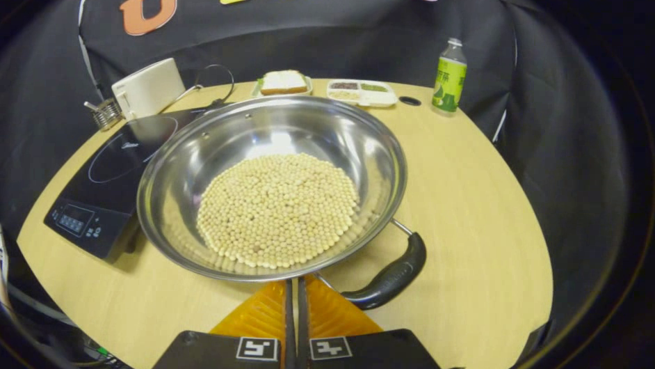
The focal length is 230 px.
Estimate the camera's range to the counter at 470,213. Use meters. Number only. 0.25
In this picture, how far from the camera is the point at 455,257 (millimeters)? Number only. 210
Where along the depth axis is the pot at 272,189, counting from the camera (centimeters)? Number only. 23
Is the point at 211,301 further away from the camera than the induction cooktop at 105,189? No.
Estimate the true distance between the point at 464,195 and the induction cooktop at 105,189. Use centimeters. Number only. 52
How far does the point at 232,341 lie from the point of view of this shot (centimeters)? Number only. 5
